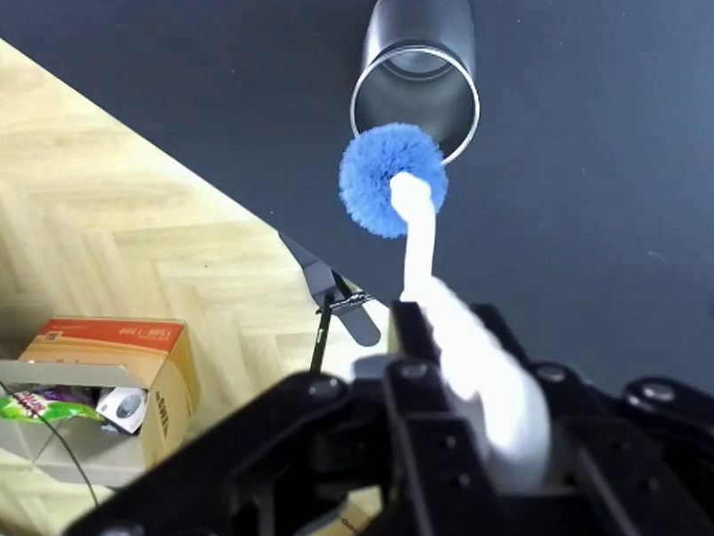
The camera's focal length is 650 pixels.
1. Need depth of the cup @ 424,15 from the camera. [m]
0.518 metres.
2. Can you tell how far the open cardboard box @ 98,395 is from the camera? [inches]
Roughly 67.7 inches from the viewpoint.
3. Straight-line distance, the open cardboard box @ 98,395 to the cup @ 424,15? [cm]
The distance is about 151.8 centimetres.
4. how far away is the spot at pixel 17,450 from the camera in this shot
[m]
Estimated at 1.754 metres.
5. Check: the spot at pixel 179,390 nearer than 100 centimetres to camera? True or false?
false
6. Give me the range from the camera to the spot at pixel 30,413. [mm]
It's 1636 millimetres away.
